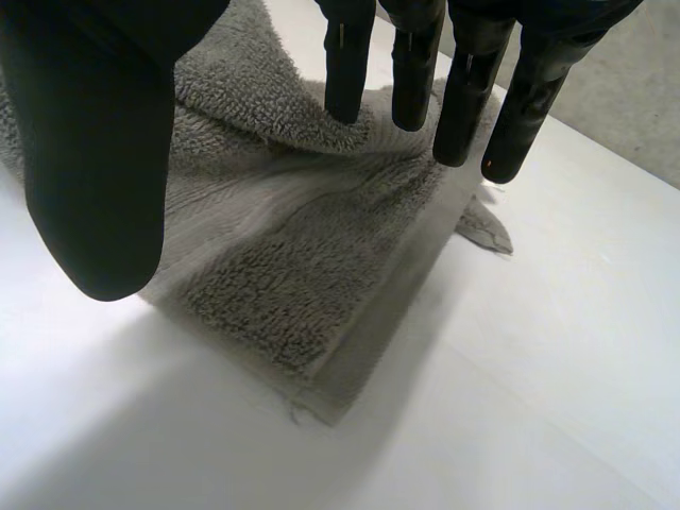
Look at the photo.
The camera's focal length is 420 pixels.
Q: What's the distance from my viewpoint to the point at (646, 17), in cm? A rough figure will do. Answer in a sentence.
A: Its depth is about 50 centimeters.
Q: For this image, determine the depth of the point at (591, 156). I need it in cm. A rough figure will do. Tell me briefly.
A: About 53 centimeters from the camera.
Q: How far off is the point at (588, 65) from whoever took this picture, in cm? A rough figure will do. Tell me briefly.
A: Roughly 55 centimeters from the viewpoint.
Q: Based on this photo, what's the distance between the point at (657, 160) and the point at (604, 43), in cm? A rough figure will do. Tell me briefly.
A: approx 17 centimeters
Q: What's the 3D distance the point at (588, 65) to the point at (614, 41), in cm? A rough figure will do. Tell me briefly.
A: Somewhere around 4 centimeters.
